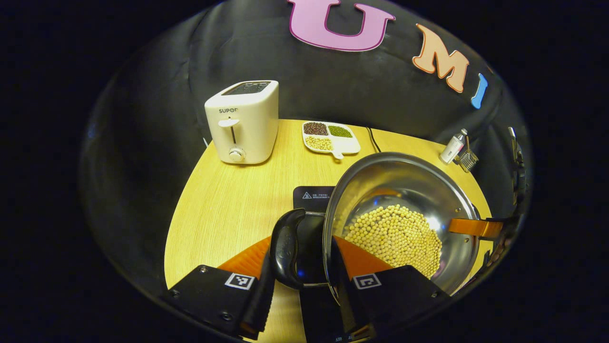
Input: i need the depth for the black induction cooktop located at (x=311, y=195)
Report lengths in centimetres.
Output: It's 22.4 centimetres away.
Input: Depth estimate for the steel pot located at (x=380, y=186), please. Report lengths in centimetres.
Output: The depth is 20.6 centimetres.
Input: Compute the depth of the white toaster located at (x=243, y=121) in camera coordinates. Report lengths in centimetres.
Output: Somewhere near 23.0 centimetres.
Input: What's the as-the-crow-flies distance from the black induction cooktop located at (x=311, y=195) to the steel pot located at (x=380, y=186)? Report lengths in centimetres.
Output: Estimated: 10.6 centimetres.
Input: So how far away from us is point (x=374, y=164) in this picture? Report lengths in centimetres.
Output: Its depth is about 17.2 centimetres.
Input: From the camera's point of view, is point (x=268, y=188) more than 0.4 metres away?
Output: Nope
